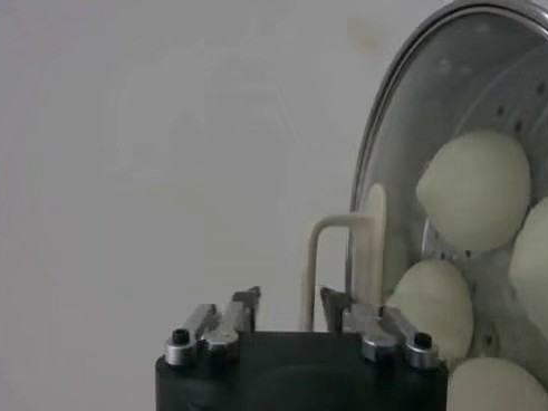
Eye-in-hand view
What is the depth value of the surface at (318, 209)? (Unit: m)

Roughly 0.519 metres.

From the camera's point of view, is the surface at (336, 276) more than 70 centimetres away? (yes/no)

No.

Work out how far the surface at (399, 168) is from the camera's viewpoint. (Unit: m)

Roughly 0.315 metres.

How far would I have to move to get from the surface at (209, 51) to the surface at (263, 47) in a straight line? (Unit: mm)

Roughly 79 millimetres.

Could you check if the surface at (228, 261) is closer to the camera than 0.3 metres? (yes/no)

No.

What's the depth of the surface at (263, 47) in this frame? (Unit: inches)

Roughly 20.9 inches.

